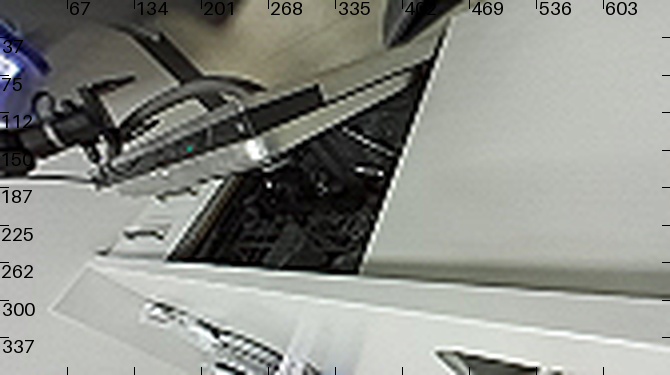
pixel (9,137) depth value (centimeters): 61.8
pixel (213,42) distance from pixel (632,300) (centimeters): 154.1
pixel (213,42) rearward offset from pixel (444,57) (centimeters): 81.6
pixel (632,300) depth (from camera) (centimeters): 28.5
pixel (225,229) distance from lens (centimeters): 105.5
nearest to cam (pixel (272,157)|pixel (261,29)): pixel (272,157)
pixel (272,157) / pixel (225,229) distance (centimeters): 61.0
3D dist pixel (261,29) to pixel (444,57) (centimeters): 89.3
